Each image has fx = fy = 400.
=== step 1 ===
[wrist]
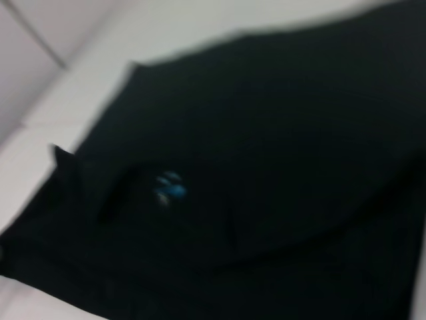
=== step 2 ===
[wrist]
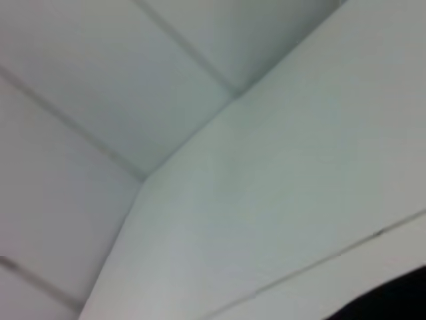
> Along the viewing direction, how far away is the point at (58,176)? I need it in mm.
1001 mm
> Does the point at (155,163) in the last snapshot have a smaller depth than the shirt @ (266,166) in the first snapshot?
nope
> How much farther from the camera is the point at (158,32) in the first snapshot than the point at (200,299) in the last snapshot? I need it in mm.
310 mm
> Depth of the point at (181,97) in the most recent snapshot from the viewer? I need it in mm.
980 mm
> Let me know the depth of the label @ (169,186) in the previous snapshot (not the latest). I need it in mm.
472 mm
